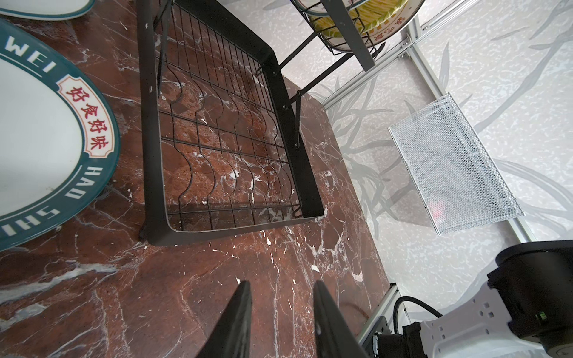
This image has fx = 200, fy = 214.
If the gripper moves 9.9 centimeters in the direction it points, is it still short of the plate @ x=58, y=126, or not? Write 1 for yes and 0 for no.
1
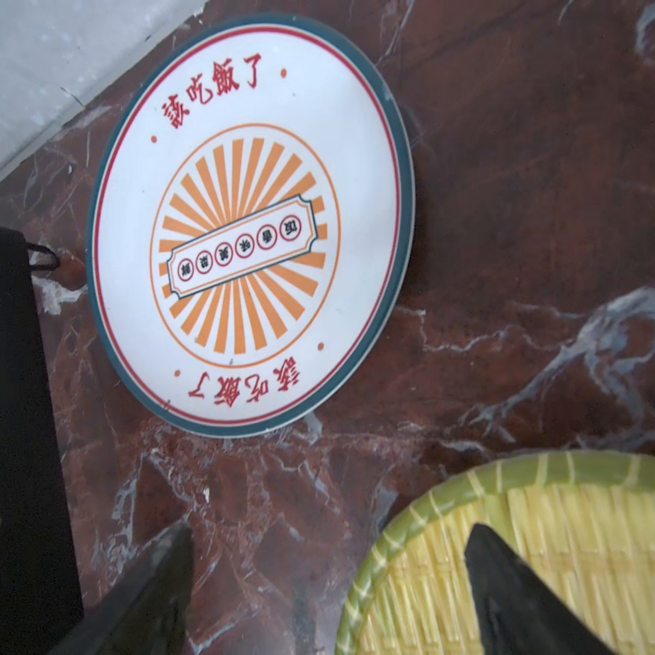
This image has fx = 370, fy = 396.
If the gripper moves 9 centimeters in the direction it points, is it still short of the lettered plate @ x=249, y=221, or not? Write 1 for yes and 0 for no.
1
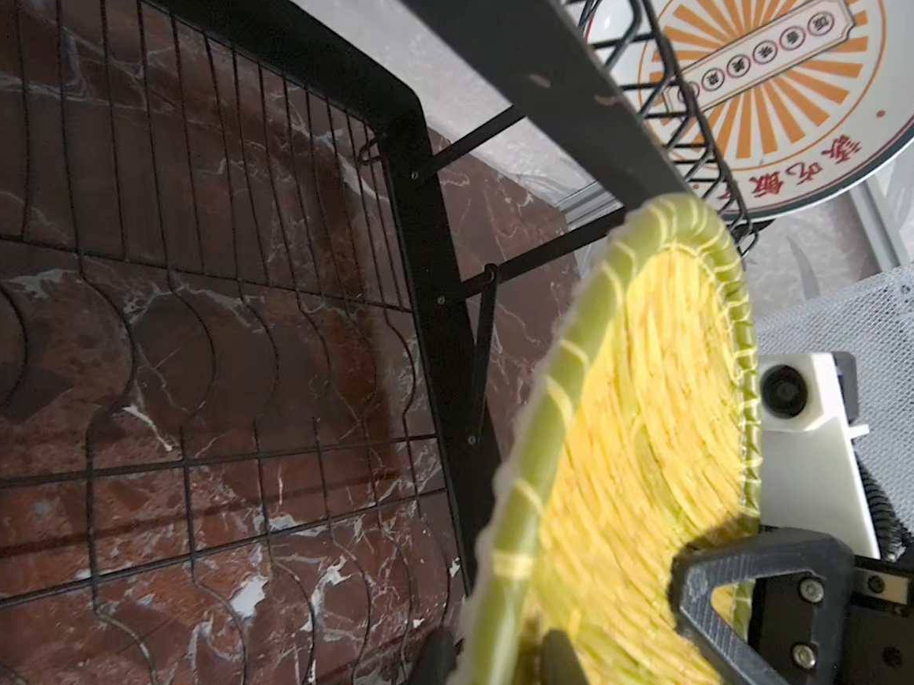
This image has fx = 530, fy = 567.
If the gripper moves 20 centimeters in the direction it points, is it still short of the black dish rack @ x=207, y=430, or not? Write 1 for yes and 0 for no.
0
